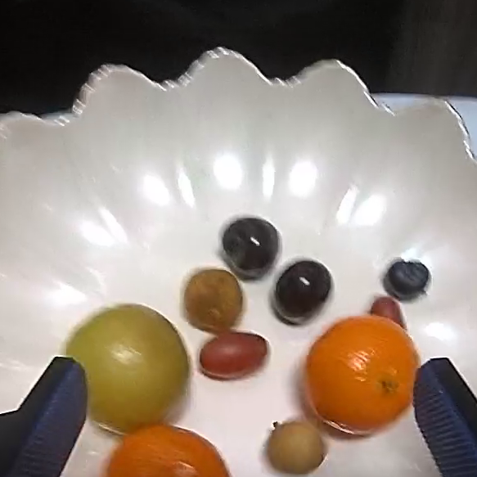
- Before I do anything, I need to know how wide the blueberry at [249, 245] is. Use mm. Leave out the unit.
= 27
- How far away does the blueberry at [249, 245] sit from the point where this was shot? Use mm. Leave out the unit.
= 226
- How far does the yellow-green fruit at [131, 352] lie from the point of view of this shot? Use mm. Leave out the unit.
= 161
